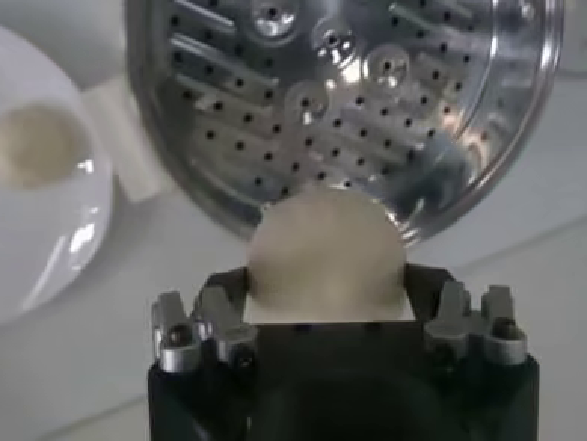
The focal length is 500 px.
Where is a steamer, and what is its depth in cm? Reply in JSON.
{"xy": [350, 44], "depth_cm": 39.3}
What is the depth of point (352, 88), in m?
0.404
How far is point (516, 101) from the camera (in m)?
0.378
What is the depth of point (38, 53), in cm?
44.3
